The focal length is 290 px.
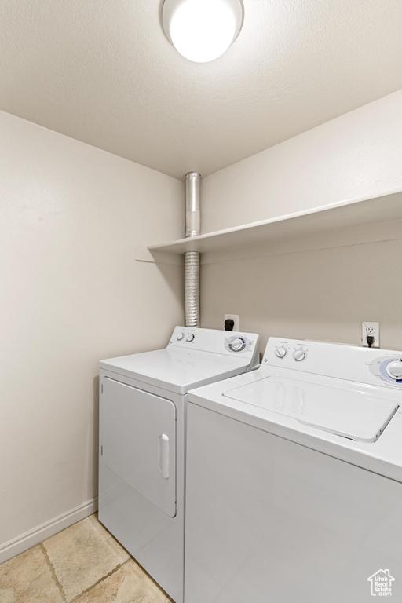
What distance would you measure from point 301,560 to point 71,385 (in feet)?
4.58

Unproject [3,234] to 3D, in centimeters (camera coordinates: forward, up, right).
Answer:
(145, 34, -100)

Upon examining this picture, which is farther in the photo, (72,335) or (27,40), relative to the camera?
(72,335)

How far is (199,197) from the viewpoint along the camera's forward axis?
2229 millimetres

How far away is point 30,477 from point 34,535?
0.30m

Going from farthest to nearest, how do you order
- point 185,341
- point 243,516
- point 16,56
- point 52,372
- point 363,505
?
point 185,341, point 52,372, point 16,56, point 243,516, point 363,505

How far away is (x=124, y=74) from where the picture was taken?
1243mm

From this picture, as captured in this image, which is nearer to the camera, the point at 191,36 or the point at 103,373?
the point at 191,36

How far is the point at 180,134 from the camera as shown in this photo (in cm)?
168

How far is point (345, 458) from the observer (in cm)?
74

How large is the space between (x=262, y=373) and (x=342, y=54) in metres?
1.43

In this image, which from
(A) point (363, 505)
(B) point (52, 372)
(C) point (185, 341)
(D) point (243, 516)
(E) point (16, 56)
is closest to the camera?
(A) point (363, 505)

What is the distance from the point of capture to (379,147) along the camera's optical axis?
1.40 m

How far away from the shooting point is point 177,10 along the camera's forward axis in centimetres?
94

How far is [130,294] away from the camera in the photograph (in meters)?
1.99

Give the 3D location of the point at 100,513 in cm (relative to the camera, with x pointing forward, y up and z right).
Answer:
(167, -124, -59)

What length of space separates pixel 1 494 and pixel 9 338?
0.78m

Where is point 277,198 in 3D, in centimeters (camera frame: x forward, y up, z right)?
(179, 65, 48)

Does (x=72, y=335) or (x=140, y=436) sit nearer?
(x=140, y=436)

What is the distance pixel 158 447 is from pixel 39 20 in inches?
67.3

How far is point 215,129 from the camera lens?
5.39 ft

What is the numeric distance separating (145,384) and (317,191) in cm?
139

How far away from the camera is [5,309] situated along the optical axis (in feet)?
4.79
